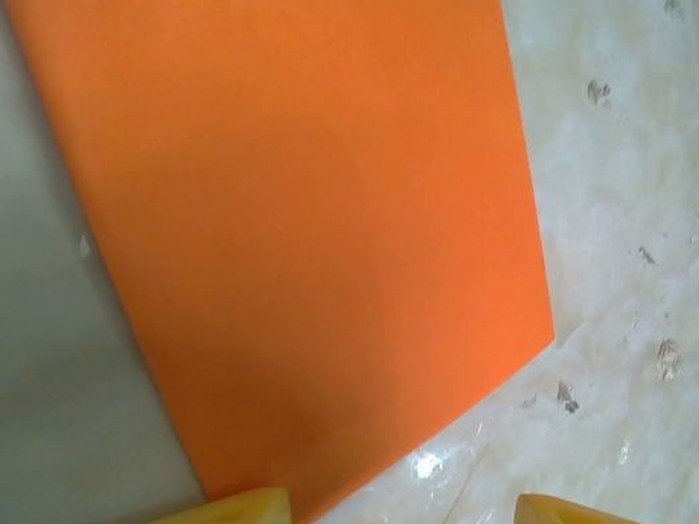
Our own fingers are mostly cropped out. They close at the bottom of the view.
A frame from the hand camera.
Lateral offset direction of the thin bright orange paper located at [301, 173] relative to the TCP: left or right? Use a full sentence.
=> Aligning the TCP with the thin bright orange paper located at [301, 173] requires a shift to the left.
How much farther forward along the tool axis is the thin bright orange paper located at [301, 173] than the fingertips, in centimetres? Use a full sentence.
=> The gripper's remaining advance to be level with the thin bright orange paper located at [301, 173] is 2.3 cm.
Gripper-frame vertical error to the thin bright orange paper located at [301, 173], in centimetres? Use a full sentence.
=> In the gripper's own frame, the vertical correction needed to align with the thin bright orange paper located at [301, 173] is 5.6 cm up.
